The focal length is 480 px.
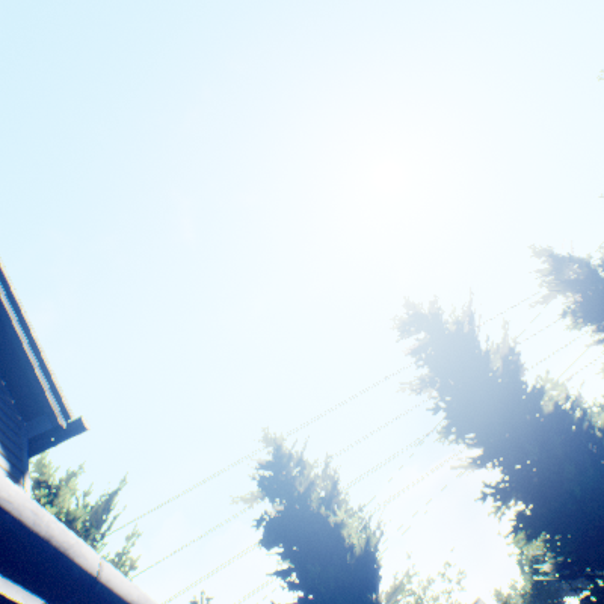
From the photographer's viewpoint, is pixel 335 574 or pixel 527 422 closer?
pixel 335 574

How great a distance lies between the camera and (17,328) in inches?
264

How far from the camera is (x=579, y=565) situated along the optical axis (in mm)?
10594

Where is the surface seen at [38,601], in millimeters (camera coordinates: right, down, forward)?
(-1236, 1415, 2739)

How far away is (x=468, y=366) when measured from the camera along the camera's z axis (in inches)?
524

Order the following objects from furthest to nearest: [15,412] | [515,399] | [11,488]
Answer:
[515,399]
[15,412]
[11,488]

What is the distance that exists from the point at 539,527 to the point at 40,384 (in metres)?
9.93

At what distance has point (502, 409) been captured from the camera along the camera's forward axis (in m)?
12.0

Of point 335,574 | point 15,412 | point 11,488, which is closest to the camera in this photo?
point 11,488

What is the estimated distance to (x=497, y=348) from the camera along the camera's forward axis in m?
12.3

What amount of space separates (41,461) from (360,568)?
28.1 feet

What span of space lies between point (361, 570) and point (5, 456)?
285 inches

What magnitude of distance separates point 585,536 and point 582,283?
26.1ft

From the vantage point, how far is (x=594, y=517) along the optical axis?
988 centimetres

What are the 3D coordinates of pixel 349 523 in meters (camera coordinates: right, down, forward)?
(1.17, 4.72, 11.23)

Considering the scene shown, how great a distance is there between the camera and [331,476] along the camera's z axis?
12164 mm

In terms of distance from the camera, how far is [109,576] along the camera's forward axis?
292cm

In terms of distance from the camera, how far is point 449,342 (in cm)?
1320

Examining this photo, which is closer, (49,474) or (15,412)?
(15,412)

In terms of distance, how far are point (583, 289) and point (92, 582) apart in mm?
15978

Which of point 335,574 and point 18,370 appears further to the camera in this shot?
point 335,574

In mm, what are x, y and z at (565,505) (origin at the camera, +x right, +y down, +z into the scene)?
(5709, 4266, 10339)

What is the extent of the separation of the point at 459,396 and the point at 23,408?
947cm
